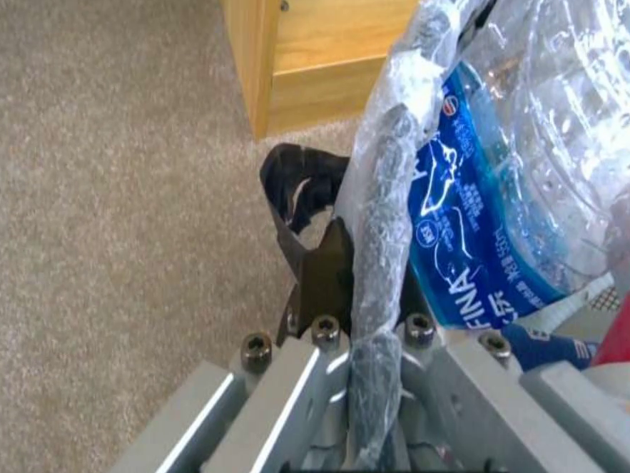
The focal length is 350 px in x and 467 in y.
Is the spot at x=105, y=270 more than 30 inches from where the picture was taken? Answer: no
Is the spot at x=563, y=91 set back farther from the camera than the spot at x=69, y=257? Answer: no
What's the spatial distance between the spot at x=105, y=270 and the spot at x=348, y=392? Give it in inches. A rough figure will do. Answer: 14
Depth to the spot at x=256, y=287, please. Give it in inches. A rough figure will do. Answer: 16
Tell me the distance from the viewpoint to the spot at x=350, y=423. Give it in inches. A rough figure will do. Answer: 4
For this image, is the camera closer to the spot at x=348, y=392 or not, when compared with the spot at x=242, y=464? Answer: no
